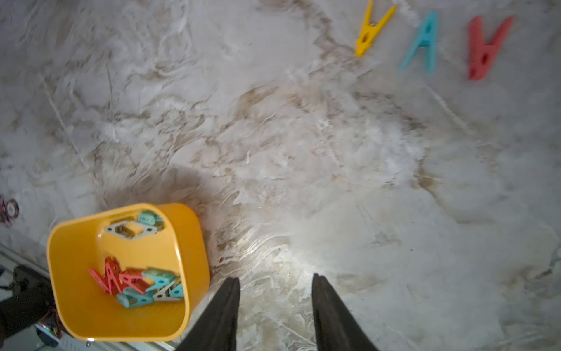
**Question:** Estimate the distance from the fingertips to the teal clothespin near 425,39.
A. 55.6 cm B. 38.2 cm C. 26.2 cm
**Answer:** C

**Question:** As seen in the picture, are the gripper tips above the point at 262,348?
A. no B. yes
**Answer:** B

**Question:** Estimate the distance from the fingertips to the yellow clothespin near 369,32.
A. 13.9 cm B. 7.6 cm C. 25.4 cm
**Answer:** C

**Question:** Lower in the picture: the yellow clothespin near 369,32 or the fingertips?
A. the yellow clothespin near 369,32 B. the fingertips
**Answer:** B

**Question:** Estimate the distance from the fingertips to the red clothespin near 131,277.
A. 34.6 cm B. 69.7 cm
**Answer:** A

